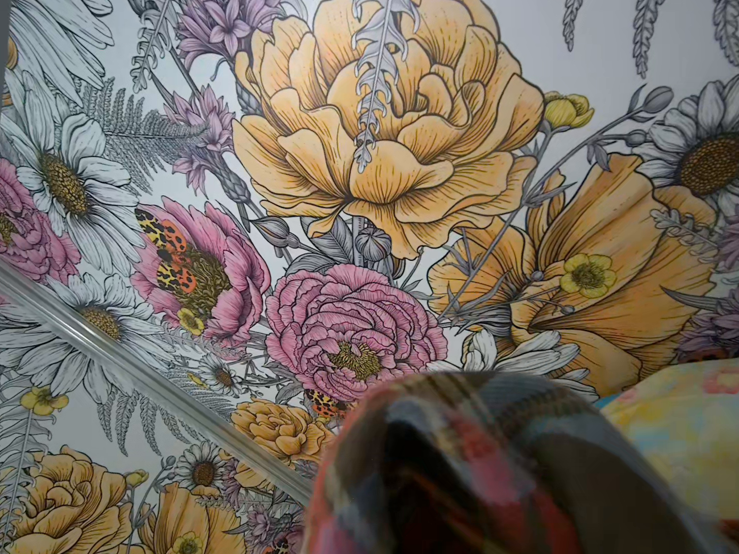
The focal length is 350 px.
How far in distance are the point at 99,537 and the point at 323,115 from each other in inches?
32.70

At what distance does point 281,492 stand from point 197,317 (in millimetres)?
538

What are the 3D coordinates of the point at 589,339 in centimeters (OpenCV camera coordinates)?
(30.0, 8.3, 47.5)

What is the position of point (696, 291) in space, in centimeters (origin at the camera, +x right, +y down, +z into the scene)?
(37.5, 1.7, 40.6)

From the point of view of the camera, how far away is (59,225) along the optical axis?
0.619 metres

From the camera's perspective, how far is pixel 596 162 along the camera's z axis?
1.200 ft

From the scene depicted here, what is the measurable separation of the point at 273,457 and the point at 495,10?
0.971 m

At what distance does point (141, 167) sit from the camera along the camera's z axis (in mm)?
512

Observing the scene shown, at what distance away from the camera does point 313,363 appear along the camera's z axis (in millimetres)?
657

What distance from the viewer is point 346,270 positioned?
52.1 centimetres

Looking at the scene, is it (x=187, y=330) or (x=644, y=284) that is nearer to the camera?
(x=644, y=284)

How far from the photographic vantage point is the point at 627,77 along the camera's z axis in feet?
1.071

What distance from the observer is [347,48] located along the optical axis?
37.0cm

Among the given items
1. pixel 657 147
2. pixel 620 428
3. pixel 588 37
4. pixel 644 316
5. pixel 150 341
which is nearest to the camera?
pixel 588 37

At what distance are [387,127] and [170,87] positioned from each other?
0.275 metres

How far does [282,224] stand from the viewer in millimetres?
505

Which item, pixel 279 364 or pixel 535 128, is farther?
pixel 279 364

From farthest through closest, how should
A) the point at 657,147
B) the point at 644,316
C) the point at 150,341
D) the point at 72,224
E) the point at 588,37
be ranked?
the point at 150,341, the point at 72,224, the point at 644,316, the point at 657,147, the point at 588,37

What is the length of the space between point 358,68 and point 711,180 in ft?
1.185

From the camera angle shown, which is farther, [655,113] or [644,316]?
[644,316]

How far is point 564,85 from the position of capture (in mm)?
341

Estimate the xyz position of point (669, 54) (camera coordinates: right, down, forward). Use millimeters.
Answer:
(251, -173, 312)

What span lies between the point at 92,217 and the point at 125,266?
0.300 feet
